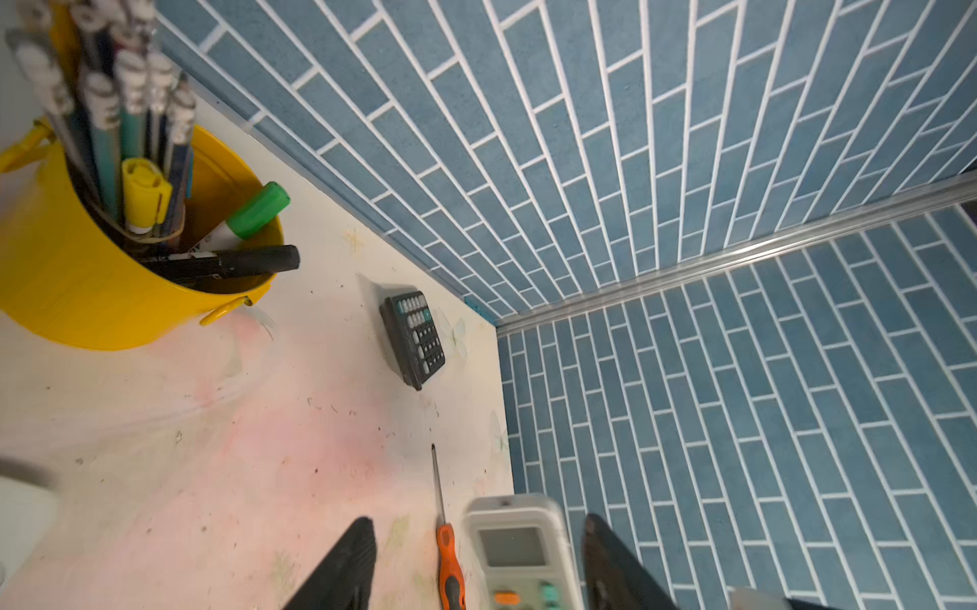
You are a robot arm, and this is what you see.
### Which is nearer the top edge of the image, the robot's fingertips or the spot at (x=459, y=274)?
the spot at (x=459, y=274)

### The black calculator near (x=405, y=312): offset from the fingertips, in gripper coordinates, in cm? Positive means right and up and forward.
-9.0, -9.6, 36.4

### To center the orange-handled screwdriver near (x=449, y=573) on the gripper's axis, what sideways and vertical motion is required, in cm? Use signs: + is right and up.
-3.0, -36.5

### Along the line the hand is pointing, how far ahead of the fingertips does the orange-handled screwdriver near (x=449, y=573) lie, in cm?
20.3

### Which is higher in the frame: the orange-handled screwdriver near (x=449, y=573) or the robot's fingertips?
the robot's fingertips

